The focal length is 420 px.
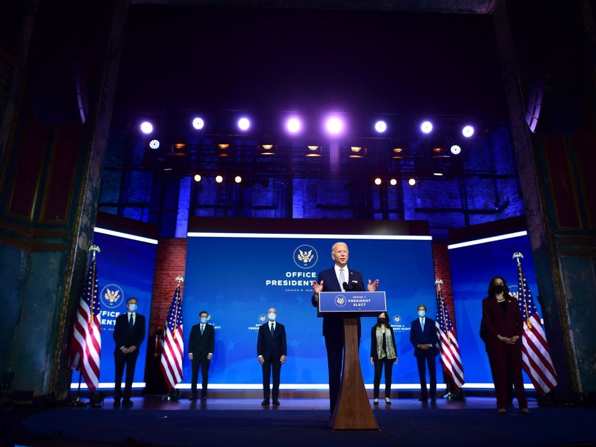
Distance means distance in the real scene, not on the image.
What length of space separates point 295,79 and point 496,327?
7.38 metres

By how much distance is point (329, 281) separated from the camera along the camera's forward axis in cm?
369

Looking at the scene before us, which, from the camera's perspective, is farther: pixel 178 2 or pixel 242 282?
pixel 242 282

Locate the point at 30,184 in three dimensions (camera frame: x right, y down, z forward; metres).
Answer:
(-4.02, -0.58, 6.37)

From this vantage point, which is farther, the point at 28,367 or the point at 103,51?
the point at 103,51

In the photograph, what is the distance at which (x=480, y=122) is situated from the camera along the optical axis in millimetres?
12891

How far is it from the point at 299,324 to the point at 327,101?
5744 millimetres

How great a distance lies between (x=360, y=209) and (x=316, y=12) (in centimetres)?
793

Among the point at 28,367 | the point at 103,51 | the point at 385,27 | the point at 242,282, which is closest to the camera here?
the point at 28,367

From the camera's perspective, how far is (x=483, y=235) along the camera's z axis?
11.3 metres

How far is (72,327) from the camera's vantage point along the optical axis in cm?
624

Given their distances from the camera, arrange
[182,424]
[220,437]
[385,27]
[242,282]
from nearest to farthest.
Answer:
1. [220,437]
2. [182,424]
3. [385,27]
4. [242,282]

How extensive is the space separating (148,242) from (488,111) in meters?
9.78

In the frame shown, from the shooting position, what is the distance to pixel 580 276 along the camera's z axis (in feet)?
20.6

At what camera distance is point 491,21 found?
855 centimetres

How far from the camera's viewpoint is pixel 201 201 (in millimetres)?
15419

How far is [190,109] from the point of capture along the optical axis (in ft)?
37.2

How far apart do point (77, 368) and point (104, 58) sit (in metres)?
5.08

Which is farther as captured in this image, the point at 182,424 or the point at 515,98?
the point at 515,98

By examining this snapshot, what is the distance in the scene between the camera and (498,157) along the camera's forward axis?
1566cm

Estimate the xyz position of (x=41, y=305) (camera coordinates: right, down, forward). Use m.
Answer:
(-3.63, 1.16, 6.01)

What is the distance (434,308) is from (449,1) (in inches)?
282

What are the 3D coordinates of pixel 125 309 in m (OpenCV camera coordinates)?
(-4.35, 2.18, 10.64)
